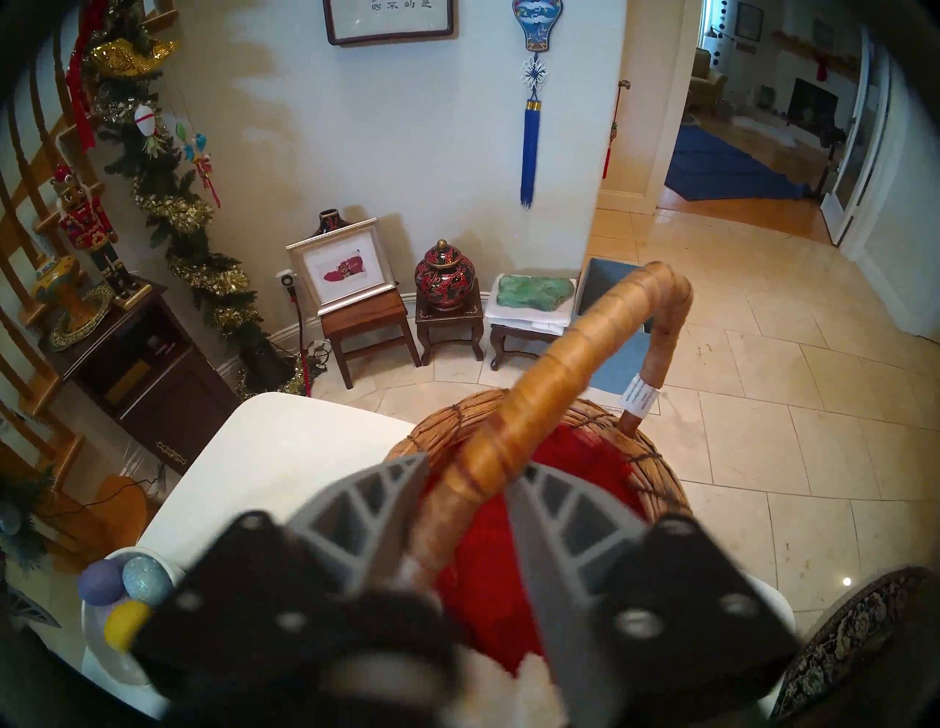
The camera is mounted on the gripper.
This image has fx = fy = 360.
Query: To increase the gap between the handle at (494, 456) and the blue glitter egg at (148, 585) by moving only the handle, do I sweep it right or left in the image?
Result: Right
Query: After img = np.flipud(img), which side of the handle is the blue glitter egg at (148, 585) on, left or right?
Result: Left
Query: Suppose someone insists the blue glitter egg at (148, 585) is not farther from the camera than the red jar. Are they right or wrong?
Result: Right
